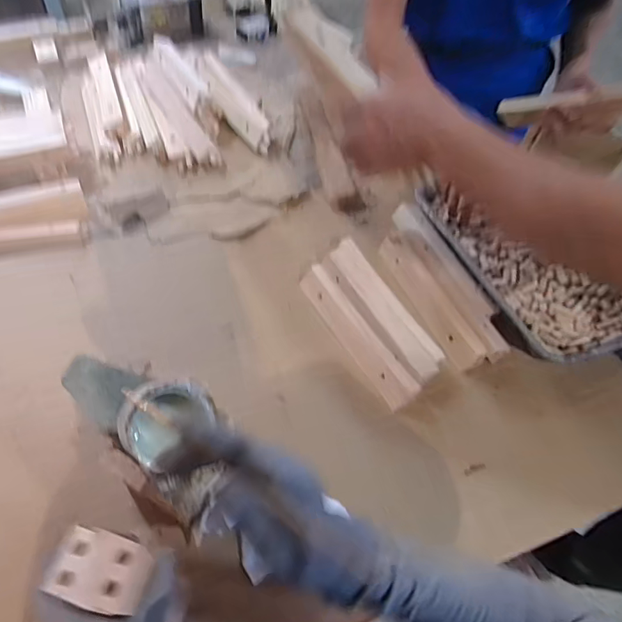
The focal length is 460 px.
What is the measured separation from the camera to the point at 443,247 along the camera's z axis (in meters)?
0.809

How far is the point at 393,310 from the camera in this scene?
708 millimetres

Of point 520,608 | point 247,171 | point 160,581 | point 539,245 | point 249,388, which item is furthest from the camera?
point 247,171

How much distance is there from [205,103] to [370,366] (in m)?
0.605

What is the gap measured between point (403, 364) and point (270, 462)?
0.423 m

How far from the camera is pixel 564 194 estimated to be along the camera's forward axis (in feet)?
1.401

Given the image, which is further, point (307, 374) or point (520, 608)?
point (307, 374)

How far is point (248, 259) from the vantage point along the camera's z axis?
0.777 metres

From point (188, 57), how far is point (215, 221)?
0.484m

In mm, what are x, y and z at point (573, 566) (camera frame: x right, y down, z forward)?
(549, 549, 1048)

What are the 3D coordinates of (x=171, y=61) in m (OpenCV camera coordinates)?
(-0.307, -0.536, 0.985)

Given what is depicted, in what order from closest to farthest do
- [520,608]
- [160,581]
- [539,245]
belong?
[160,581] → [520,608] → [539,245]

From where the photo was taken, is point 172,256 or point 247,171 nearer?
point 172,256

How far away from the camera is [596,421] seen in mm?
701

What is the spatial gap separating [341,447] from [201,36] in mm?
1073

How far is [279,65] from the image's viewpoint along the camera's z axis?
1101 millimetres

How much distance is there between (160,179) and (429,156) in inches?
21.00

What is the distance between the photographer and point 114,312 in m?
0.680

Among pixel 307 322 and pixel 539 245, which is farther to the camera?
pixel 307 322

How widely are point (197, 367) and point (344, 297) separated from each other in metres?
0.245

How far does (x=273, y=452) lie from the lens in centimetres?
26.7

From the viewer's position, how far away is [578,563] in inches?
39.96

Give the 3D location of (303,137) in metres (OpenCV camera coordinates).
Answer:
(-0.024, -0.355, 0.976)
